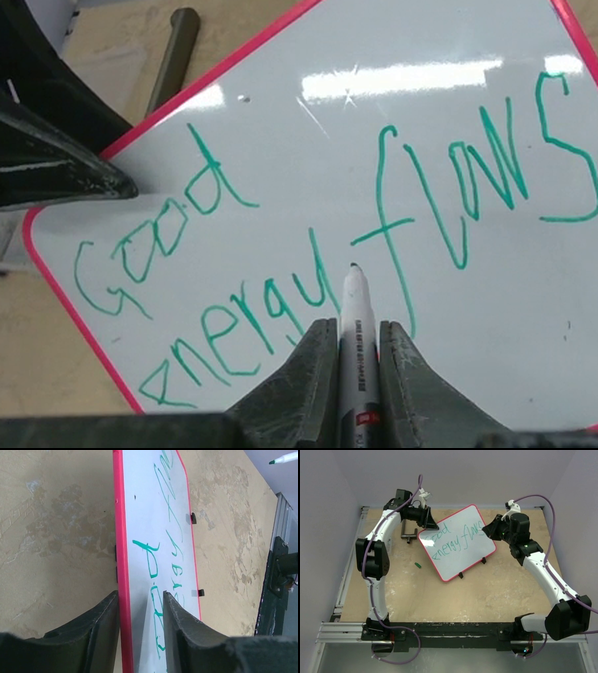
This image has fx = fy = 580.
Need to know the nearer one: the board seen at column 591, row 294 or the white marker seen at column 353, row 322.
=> the white marker
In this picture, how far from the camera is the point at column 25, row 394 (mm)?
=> approx. 621 millimeters
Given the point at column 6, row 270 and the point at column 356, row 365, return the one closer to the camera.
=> the point at column 356, row 365
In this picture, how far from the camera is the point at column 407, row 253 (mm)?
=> approx. 308 millimeters
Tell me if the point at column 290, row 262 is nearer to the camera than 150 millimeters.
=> no
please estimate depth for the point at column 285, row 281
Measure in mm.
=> approx. 337 millimeters
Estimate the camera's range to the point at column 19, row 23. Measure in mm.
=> approx. 336 millimeters
